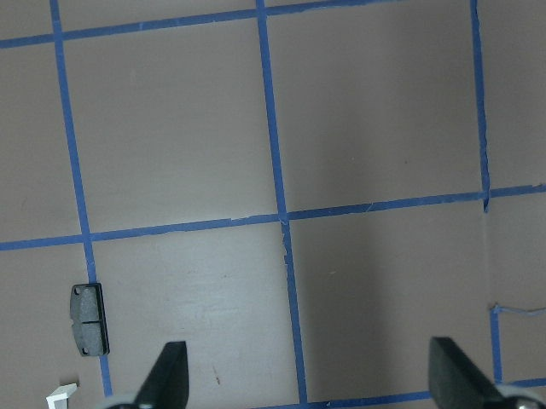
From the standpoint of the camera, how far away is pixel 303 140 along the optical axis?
1.531 ft

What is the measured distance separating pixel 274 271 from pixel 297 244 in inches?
1.71

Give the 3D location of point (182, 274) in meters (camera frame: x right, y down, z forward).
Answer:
(-0.112, 0.083, 0.480)

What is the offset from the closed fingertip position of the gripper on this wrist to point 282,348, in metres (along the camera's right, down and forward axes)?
(-0.003, 0.118, 0.326)

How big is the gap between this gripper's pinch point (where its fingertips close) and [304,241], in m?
0.316

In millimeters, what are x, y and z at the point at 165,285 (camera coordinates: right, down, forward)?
(-133, 96, 481)

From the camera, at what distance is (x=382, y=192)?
1.542 ft

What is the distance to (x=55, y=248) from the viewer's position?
1.573 feet

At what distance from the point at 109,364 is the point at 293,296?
0.243 meters

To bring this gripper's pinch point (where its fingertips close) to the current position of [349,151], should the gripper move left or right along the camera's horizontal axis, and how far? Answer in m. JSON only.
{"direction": "right", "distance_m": 0.075}

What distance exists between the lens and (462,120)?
46.3 cm

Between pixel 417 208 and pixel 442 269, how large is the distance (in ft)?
0.264

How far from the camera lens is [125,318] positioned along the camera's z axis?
19.11 inches

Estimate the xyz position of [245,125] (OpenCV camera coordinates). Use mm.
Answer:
(-35, -95, 466)

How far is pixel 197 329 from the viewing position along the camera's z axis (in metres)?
0.485

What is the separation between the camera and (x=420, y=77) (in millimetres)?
460

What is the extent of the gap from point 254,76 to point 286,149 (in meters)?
0.093

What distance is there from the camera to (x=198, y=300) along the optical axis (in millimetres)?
483

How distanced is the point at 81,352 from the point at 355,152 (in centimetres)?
41.0

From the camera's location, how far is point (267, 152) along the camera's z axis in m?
0.468

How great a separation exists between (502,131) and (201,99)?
1.165 feet

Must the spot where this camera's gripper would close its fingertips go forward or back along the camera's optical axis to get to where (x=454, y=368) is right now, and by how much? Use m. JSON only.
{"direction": "back", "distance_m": 0.036}
